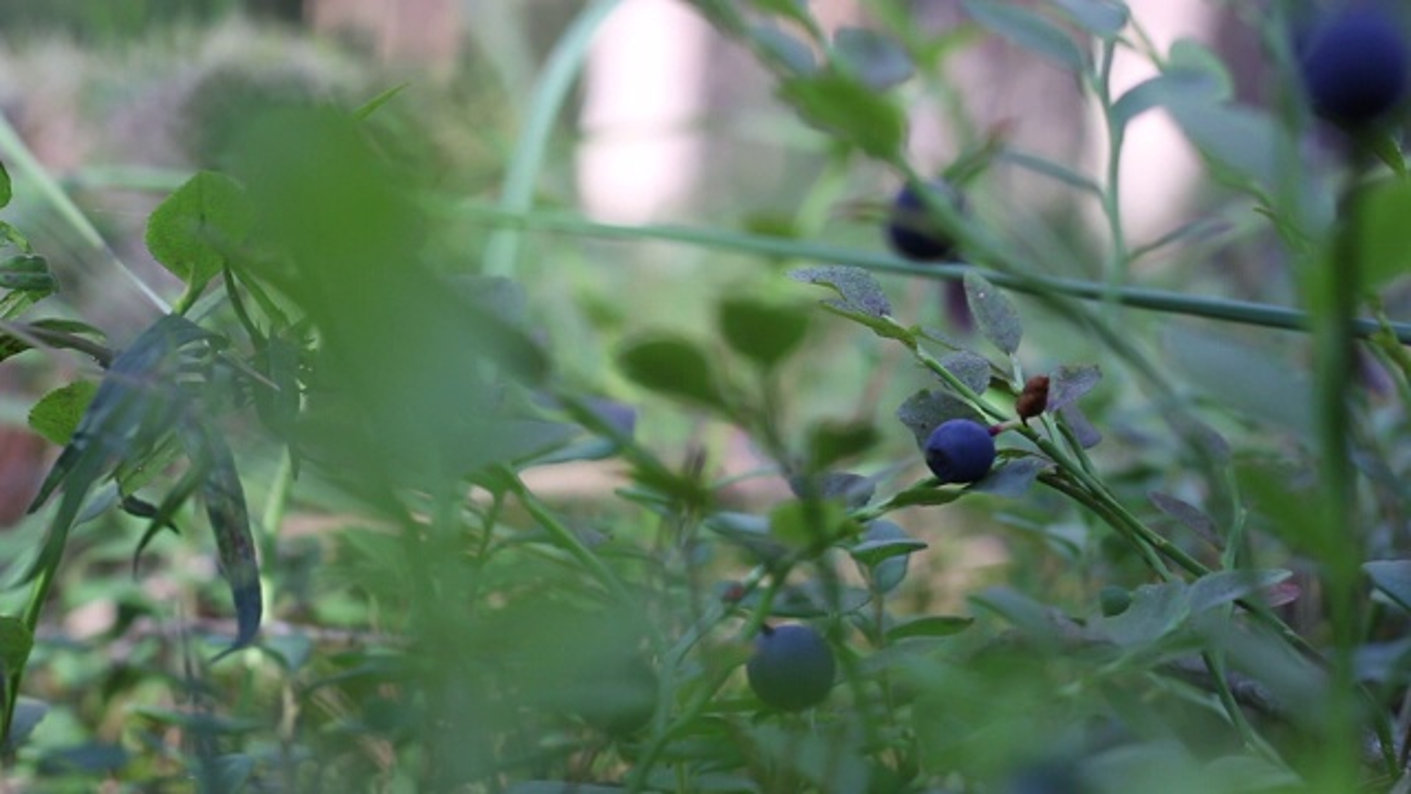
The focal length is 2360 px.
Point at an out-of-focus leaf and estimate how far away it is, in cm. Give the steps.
Position in the image: (228, 528)
Endpoints: (201, 422), (252, 640)
Size in the image = sqrt((252 - 201)^2 + (640 - 422)^2) = 224 px
Actual size ≈ 2.1 cm
Distance from the camera = focal length * actual size / size in the image = 2360 * 2.1 / 224 = 22.1 cm
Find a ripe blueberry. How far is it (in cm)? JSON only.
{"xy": [790, 667], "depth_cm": 22.4}
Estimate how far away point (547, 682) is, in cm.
21.1
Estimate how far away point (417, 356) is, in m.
0.176
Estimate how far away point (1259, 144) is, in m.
0.198
